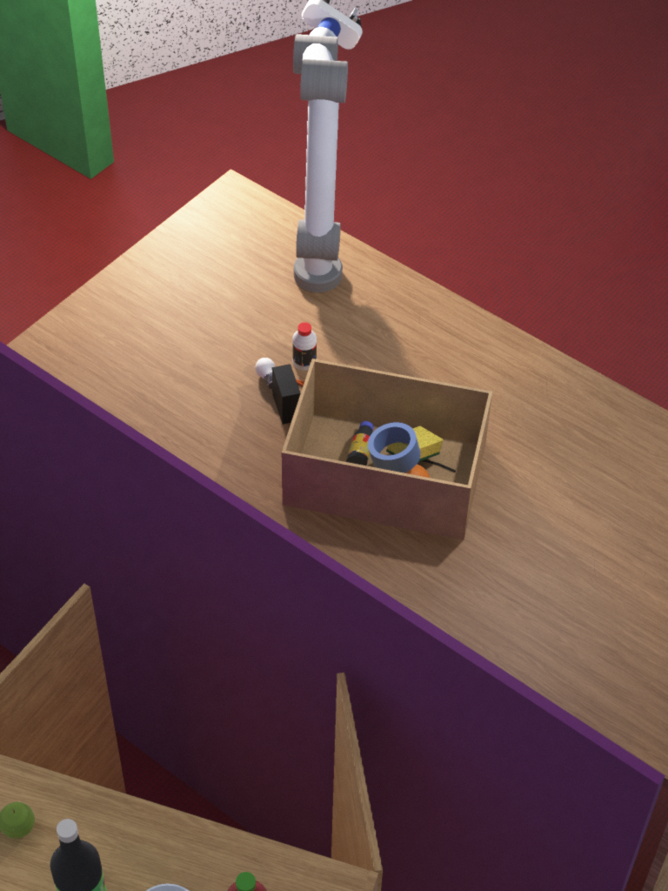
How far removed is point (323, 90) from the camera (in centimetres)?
344.2

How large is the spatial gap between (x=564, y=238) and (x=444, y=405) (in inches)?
74.54

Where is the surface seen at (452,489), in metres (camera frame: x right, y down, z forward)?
(0.232, 0.086, 3.195)

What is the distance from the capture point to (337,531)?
3320 millimetres

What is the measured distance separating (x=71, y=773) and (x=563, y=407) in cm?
129.8

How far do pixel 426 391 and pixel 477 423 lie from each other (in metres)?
0.131

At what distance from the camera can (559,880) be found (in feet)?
9.664

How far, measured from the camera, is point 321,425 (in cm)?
349.5

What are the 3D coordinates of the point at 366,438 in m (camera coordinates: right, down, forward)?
(0.068, -0.015, 3.413)

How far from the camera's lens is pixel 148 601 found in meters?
3.367

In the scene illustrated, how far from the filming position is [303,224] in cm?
367.2

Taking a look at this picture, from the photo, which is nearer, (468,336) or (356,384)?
(356,384)

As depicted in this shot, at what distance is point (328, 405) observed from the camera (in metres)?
3.482

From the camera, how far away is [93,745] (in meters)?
3.393

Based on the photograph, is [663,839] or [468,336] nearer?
[663,839]

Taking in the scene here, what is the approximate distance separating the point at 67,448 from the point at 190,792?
1115 millimetres

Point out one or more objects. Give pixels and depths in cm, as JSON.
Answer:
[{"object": "box", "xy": [285, 391], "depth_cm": 343.9}, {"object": "bulb", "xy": [265, 370], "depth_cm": 355.0}]

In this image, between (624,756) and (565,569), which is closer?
(624,756)
